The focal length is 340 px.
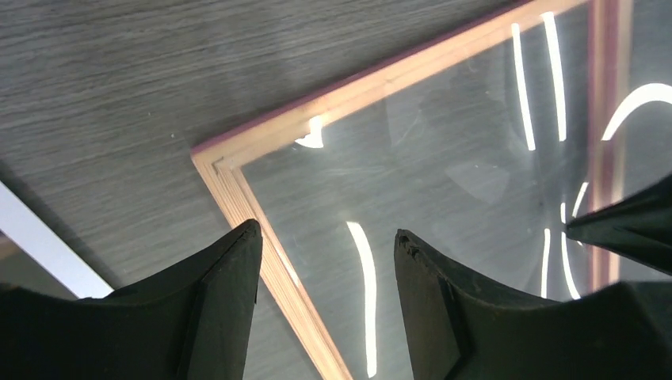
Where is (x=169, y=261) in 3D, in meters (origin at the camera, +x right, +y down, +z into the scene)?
(-0.100, 0.043, 0.205)

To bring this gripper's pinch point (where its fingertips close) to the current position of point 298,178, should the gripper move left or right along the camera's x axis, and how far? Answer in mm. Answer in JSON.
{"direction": "left", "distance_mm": 21}

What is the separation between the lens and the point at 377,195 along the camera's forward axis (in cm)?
24.7

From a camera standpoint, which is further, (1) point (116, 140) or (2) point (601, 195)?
(2) point (601, 195)

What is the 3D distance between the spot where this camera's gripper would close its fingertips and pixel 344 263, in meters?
0.11

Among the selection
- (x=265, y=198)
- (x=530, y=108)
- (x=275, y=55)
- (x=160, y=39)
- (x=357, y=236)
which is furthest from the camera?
(x=530, y=108)

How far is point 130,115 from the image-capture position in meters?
0.17

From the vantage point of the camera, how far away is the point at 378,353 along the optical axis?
30.3cm

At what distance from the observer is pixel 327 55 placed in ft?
0.66

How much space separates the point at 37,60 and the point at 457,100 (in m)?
0.24

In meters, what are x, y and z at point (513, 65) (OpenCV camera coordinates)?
(0.134, -0.095, 0.256)

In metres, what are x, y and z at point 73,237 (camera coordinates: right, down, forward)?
(-0.140, 0.025, 0.180)

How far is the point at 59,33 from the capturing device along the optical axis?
153 millimetres

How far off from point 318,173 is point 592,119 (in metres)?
0.27

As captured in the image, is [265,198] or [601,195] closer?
[265,198]

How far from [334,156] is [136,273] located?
0.14m

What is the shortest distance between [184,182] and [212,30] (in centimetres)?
8.3

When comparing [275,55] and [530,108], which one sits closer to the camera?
[275,55]

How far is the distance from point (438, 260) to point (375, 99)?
0.479 ft

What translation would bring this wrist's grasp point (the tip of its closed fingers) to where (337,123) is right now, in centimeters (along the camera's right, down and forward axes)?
(0.4, -6.1, 6.9)

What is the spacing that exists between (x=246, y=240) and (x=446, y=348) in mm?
73

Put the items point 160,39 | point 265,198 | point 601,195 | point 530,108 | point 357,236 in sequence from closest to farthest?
point 160,39
point 265,198
point 357,236
point 530,108
point 601,195

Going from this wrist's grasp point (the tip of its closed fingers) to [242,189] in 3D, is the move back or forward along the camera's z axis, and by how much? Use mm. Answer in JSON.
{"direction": "forward", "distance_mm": 59}

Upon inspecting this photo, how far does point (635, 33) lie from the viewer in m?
0.30

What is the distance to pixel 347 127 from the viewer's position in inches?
8.72

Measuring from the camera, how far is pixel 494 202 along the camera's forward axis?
29.6 centimetres

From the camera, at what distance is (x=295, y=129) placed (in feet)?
0.69
